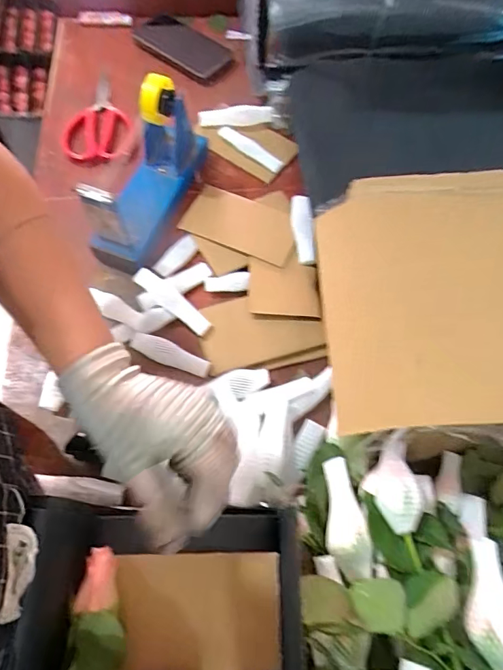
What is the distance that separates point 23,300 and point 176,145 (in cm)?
34.2

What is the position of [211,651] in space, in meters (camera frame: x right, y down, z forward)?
(-0.028, 0.218, 0.311)

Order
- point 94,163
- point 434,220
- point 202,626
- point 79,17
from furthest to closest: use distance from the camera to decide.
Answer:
point 79,17
point 94,163
point 434,220
point 202,626

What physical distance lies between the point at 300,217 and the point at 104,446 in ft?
1.204

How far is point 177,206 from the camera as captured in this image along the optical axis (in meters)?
0.557

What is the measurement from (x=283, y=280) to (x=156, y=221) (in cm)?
16.7

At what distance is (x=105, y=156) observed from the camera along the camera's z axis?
0.593 m

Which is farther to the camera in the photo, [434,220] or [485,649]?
[434,220]

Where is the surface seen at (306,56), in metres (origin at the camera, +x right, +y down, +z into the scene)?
(0.070, -0.353, 0.574)

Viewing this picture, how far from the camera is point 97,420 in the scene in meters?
0.295

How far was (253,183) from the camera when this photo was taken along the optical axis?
0.597 metres

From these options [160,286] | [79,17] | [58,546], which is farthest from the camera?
[79,17]

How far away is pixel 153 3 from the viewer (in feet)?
2.315

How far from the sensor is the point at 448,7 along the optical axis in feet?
1.771

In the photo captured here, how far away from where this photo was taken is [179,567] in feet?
1.089

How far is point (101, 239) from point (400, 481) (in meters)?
0.395

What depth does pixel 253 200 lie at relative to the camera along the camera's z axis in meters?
0.568

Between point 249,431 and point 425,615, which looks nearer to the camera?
point 425,615

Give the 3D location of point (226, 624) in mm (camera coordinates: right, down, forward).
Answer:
(-17, 203, 316)

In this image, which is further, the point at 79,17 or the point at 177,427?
the point at 79,17

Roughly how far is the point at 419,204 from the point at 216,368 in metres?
0.262

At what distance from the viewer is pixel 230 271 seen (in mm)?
535

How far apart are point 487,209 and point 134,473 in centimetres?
40.4
